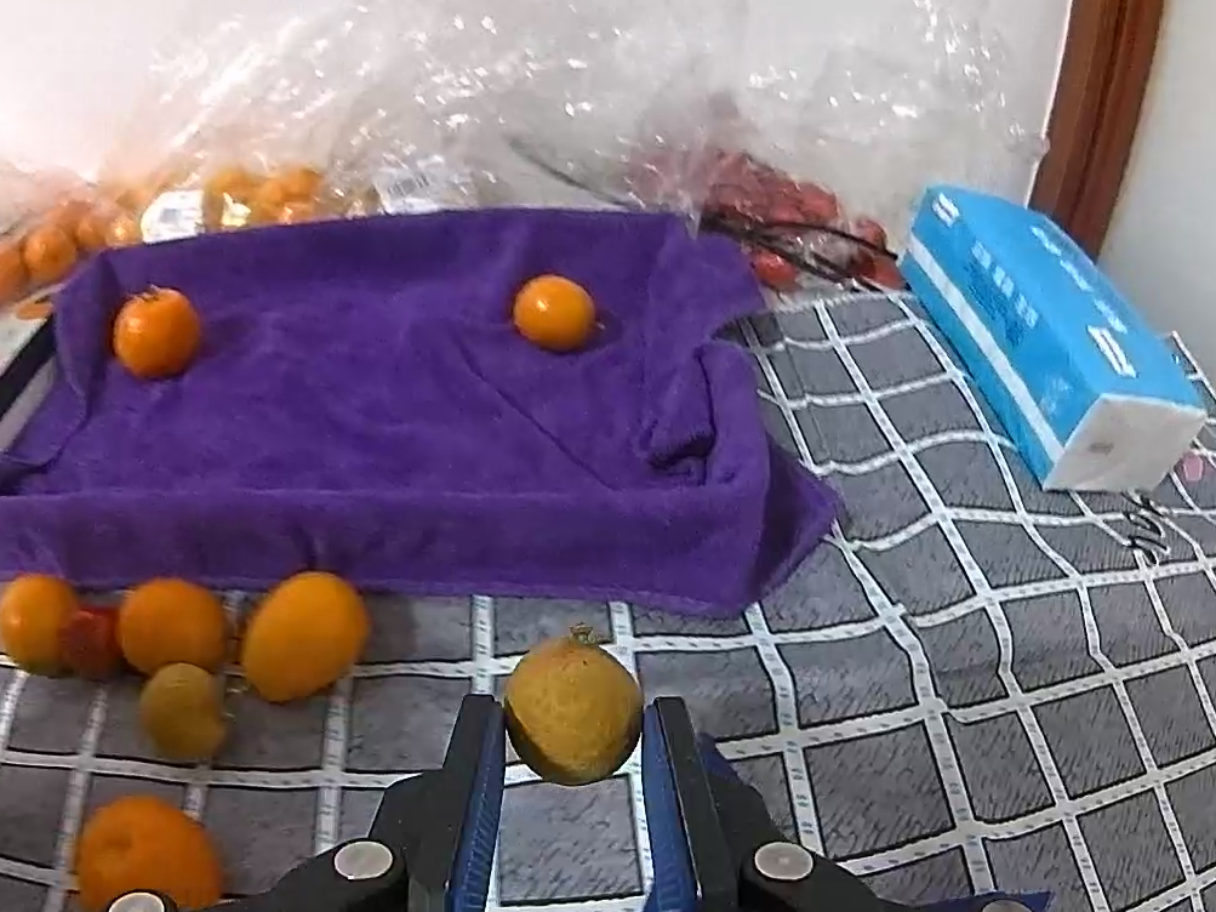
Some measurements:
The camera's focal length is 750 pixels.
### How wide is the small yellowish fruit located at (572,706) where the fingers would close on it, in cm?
Around 2 cm, I'd say.

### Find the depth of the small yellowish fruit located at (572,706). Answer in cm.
11 cm.

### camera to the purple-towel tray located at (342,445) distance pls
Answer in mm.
The depth is 276 mm.

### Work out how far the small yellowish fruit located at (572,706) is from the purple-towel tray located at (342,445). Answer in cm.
Around 20 cm, point to point.

